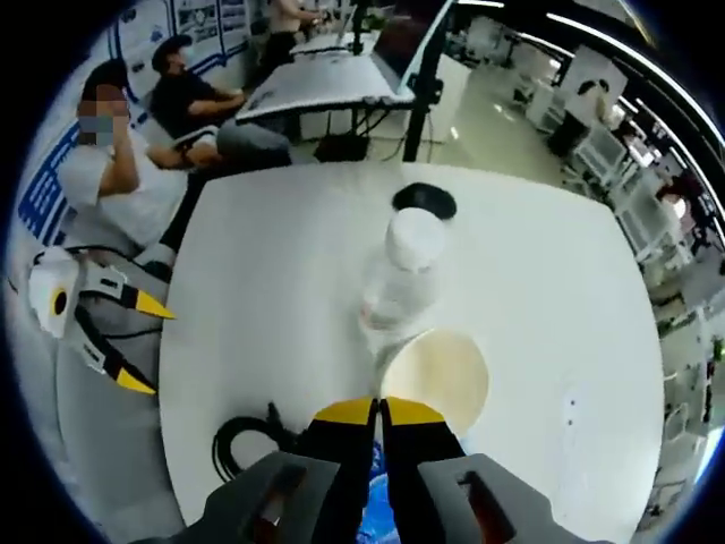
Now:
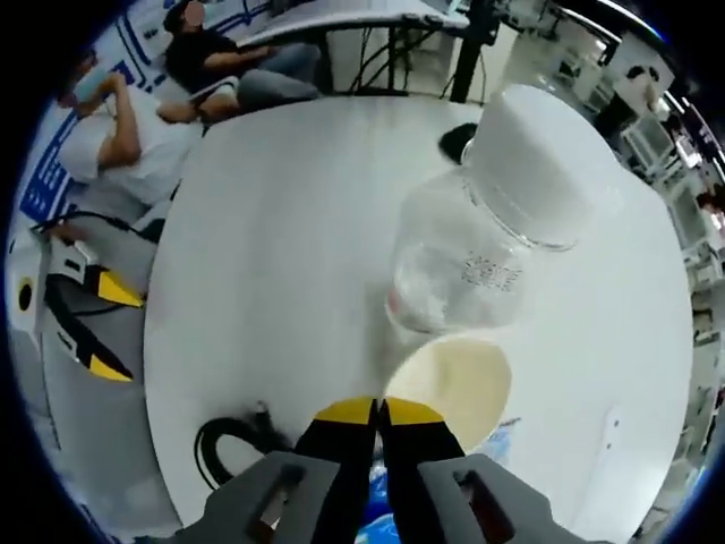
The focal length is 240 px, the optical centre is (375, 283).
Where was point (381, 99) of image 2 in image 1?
[346, 165]
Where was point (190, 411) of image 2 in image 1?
[206, 419]
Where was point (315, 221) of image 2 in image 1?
[303, 266]
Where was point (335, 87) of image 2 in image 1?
[303, 135]
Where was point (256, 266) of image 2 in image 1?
[261, 300]
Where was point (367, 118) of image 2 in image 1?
[337, 182]
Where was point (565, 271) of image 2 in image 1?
[498, 286]
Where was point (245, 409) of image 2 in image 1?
[256, 409]
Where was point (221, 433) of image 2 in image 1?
[240, 430]
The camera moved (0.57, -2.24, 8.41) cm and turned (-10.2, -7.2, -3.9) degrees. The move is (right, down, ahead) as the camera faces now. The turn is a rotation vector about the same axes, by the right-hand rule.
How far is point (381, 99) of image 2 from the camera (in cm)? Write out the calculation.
In image 1: (346, 165)
Lens distortion: too large to triangulate
Estimated depth ≈ 27.2 cm
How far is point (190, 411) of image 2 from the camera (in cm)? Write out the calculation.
In image 1: (206, 419)
Lens distortion: too large to triangulate
Estimated depth ≈ 16.6 cm
